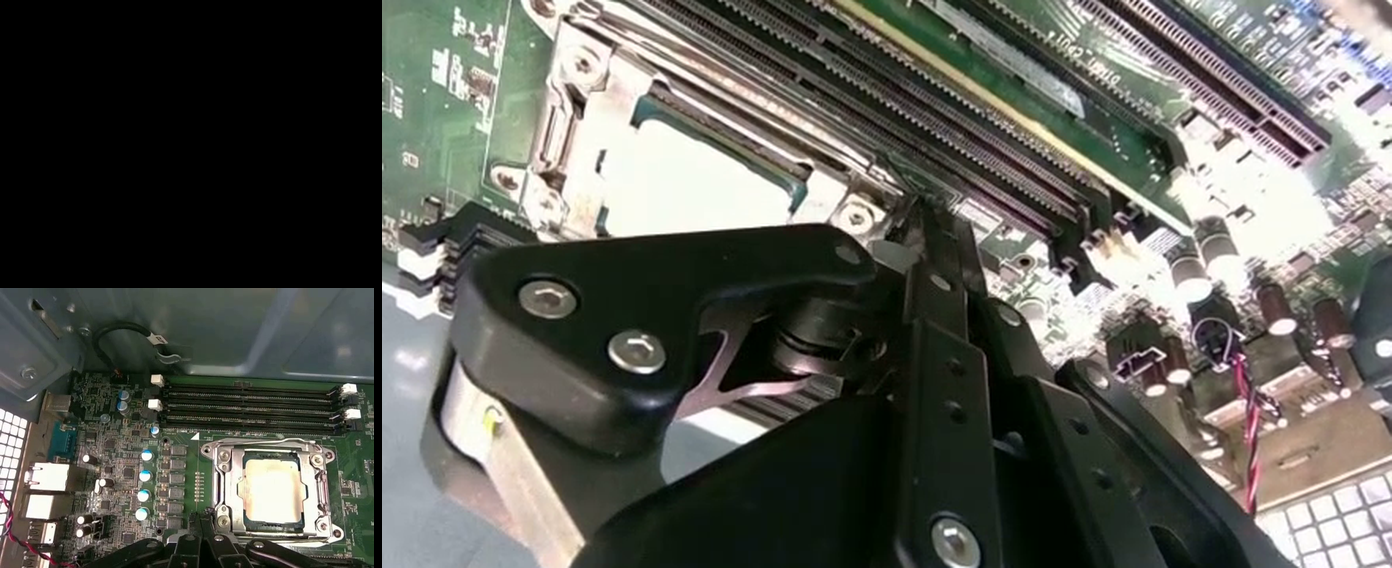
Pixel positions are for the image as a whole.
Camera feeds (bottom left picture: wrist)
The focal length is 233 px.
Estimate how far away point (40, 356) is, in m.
0.121
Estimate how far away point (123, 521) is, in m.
0.167
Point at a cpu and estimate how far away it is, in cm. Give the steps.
Location: (275, 489)
Endpoints: (238, 490), (305, 490)
Size in pixels = 305 − 238 = 67 px
True size ≈ 4.9 cm
Distance = focal length × true size / size in pixels = 233 × 4.9 / 67 = 17.0 cm
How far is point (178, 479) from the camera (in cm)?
16.8
